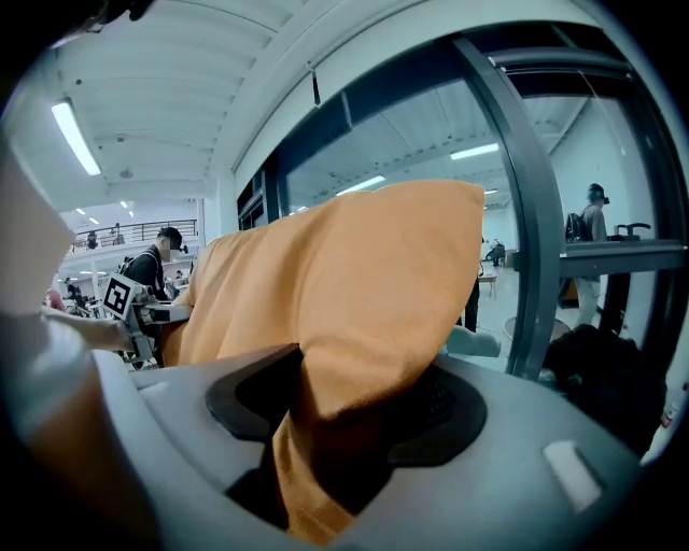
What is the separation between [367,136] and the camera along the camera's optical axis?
203.7 centimetres

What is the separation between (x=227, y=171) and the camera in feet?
5.748

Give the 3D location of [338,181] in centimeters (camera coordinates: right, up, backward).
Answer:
(-15.1, 207.9, -349.7)

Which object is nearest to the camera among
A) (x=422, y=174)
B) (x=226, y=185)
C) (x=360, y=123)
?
(x=360, y=123)

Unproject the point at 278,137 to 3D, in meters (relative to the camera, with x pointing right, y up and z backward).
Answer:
(-0.521, 1.045, -1.008)

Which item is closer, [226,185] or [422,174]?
[226,185]

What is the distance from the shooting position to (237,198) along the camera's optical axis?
5.856 feet

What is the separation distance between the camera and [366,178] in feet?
11.053

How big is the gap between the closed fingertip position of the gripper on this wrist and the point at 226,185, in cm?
258.3

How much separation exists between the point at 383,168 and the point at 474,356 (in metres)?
3.454

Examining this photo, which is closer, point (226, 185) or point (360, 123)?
point (360, 123)

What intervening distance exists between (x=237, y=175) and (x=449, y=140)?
332.8 cm

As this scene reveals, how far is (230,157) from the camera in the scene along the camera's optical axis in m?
1.570

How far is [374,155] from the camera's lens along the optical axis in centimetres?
257.4

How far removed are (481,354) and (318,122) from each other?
2.039 m

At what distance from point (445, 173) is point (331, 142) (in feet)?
11.869

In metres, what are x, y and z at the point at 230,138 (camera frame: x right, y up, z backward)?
(-1.234, 1.437, -1.249)

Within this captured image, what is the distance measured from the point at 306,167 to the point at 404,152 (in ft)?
6.015

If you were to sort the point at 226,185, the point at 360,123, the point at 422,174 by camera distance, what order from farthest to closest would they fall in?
1. the point at 422,174
2. the point at 226,185
3. the point at 360,123

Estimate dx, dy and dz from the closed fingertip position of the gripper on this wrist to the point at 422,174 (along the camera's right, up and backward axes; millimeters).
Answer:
(1865, 2362, -3262)

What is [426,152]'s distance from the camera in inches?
94.64

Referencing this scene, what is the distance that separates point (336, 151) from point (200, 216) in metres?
6.588

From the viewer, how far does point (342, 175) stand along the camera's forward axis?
325.4 cm

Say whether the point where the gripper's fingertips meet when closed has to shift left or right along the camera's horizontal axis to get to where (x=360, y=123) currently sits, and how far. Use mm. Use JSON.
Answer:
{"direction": "right", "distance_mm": 114}

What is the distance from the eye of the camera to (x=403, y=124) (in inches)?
69.77
